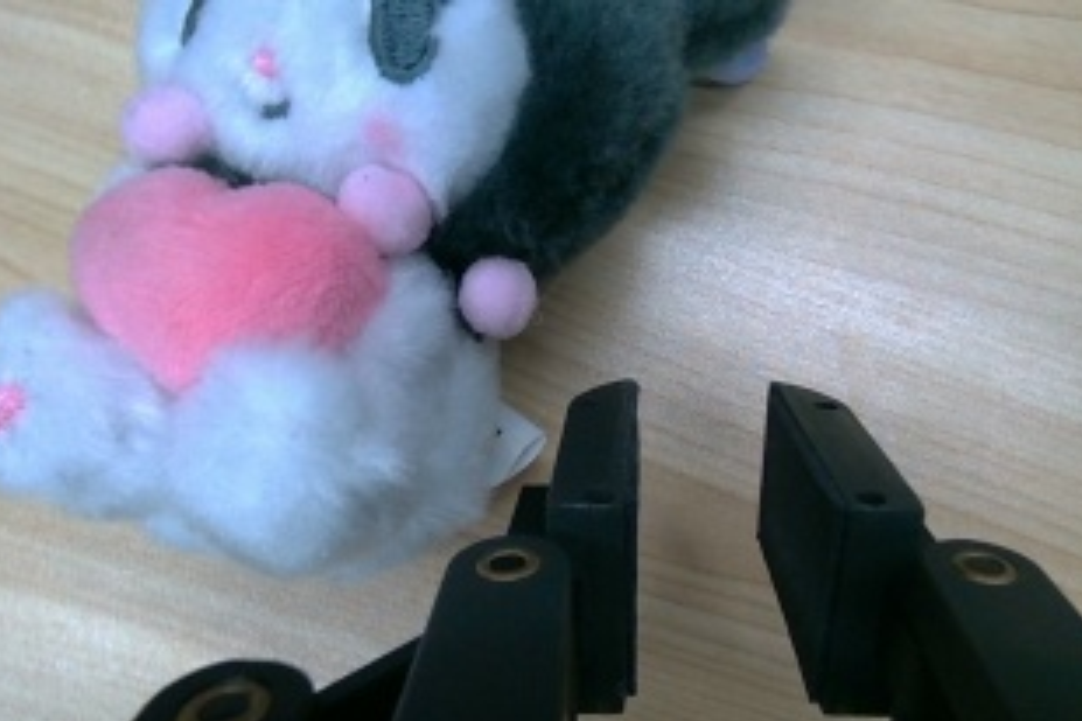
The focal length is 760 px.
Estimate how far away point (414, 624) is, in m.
0.12
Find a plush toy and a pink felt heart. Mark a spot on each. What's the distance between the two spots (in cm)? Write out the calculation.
Plush toy: pixel (390, 148), depth ~ 8.5 cm
Pink felt heart: pixel (215, 267), depth ~ 7.6 cm
Offset across the image ~ 2.1 cm
Depth offset = 8.5 - 7.6 = 0.9 cm
Distance = sqrt(offset across the image**2 + depth offset**2) = sqrt(2.1**2 + 0.9**2) = 2.3 cm
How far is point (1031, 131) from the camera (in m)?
0.14
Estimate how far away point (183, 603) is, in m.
0.12
